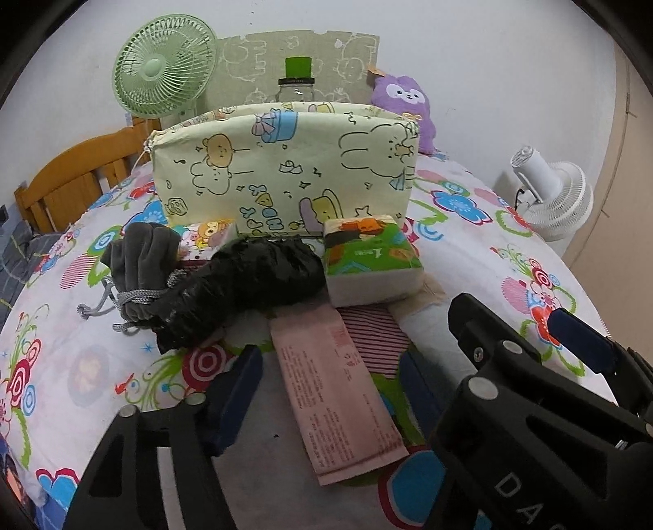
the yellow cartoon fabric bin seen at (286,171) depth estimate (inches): 6.0
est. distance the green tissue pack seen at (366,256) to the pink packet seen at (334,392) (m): 0.073
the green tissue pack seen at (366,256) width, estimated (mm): 53
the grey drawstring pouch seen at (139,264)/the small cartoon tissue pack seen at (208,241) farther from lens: small cartoon tissue pack
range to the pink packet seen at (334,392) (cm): 10.3
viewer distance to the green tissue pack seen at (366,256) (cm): 13.6
